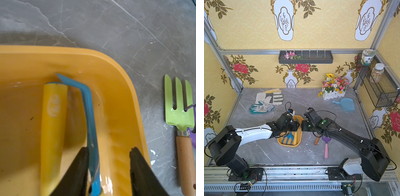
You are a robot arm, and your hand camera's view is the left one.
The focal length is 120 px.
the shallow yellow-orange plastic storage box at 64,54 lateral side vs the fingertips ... left
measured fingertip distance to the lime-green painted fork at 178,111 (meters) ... 0.190
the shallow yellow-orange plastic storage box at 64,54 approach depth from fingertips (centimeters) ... 4.1
